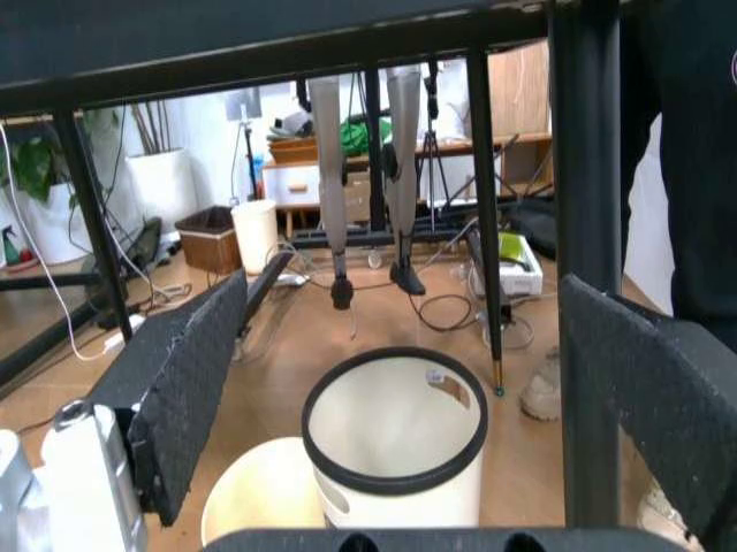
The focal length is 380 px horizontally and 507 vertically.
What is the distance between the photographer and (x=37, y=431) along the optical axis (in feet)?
3.956

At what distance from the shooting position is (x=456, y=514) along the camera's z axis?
40.6 cm

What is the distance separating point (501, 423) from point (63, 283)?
231.7 cm

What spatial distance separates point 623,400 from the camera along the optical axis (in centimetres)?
8.8

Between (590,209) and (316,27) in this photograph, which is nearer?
(316,27)

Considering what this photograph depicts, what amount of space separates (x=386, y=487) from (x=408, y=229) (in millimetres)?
1022

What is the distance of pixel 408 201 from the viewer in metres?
1.294

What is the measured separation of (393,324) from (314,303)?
435 mm

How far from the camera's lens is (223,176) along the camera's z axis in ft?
9.373

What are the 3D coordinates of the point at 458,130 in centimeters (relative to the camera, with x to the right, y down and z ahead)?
(62.8, -74.9, 250.3)

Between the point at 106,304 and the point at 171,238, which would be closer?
the point at 106,304

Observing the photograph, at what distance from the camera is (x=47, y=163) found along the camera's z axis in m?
2.410

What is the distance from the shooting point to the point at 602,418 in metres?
0.328

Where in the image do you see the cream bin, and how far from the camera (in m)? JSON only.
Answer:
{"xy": [259, 506], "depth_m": 0.704}

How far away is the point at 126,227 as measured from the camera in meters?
2.575

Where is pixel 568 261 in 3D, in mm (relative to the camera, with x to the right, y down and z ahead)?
(166, -11, 304)

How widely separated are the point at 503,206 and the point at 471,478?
6.533 feet

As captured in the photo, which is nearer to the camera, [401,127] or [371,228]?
[401,127]
